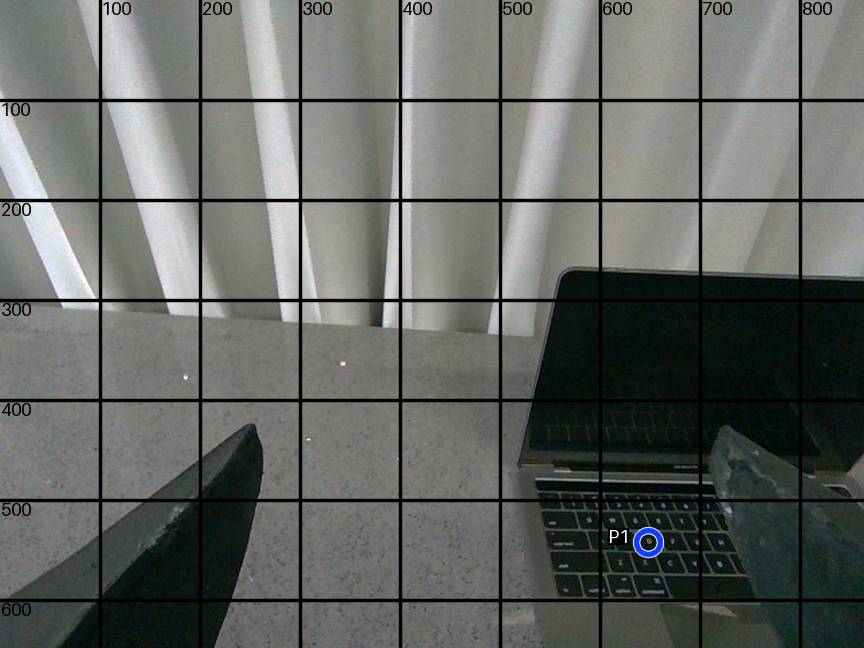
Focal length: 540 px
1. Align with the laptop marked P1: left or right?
Right.
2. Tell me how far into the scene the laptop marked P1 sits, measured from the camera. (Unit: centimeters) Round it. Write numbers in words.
Forty-one centimetres.
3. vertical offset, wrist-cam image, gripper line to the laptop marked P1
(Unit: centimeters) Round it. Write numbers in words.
Down: twenty-eight centimetres.
